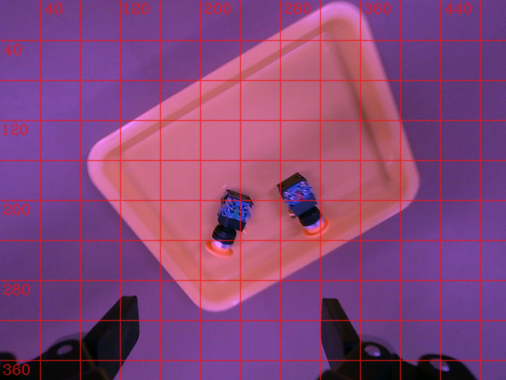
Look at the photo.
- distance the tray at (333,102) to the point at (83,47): 276 millimetres
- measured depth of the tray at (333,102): 371 millimetres
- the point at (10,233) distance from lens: 363 millimetres
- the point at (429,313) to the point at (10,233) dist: 623 millimetres
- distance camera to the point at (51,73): 316 millimetres
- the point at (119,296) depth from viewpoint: 414 millimetres
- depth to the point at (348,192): 415 millimetres
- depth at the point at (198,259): 414 millimetres
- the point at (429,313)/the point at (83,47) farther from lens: the point at (429,313)
